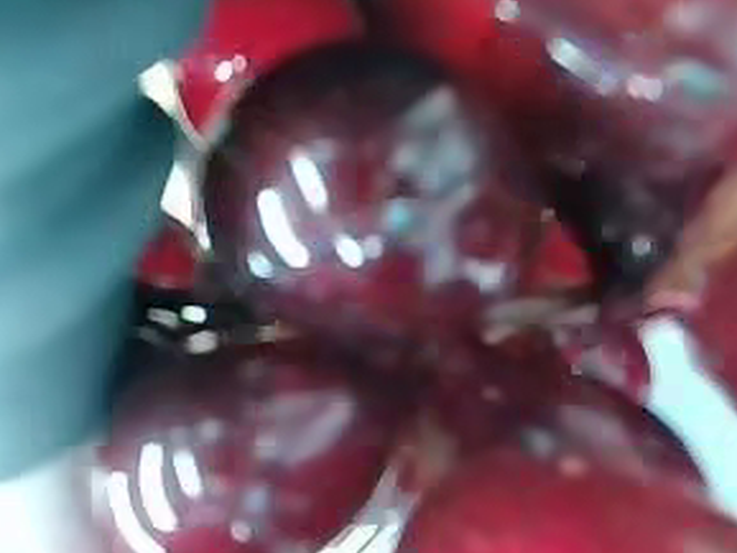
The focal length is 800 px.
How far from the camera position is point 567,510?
76 mm

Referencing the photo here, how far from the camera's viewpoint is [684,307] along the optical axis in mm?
111

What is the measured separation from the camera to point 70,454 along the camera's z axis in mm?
119

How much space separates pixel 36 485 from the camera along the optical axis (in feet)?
0.383

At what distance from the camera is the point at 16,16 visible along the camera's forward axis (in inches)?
3.27

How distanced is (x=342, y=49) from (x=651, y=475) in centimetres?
5.3

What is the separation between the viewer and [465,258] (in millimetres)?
82

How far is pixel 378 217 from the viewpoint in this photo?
79mm

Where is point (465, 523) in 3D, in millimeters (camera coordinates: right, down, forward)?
(9, 24, 77)

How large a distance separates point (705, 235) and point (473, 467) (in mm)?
40

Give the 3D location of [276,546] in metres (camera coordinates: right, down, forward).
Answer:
(-0.009, 0.028, 0.080)

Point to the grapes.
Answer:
(483, 518)

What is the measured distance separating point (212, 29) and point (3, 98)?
7.5 cm

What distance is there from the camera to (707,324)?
0.097 metres

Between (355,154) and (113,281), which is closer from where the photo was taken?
(355,154)

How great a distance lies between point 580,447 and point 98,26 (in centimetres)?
7.1
